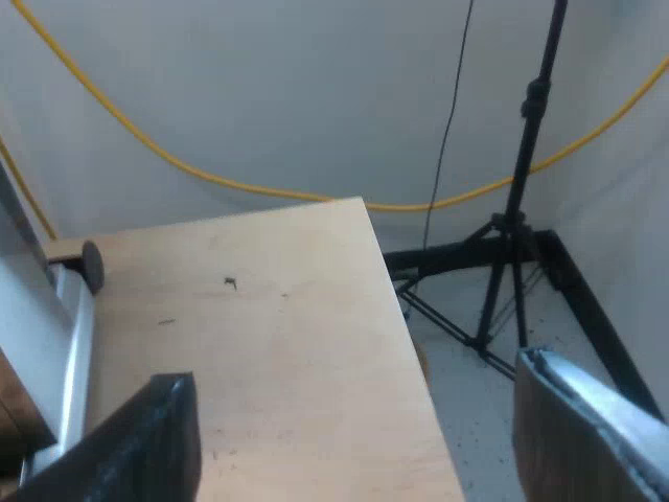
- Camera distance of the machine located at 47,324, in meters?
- About 0.483 meters
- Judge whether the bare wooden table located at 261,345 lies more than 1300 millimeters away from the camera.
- No
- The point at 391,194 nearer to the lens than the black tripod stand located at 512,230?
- No
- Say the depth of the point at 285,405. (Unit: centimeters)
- About 54.3 centimeters
